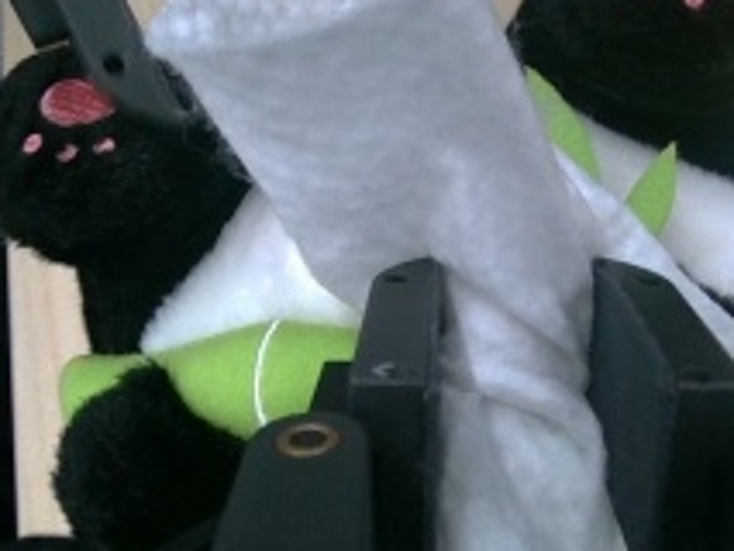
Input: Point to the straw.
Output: No straw in view
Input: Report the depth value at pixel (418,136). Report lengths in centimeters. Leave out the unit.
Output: 9.2
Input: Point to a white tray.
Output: No white tray in this image
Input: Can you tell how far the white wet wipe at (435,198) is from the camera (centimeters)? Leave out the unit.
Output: 9.4
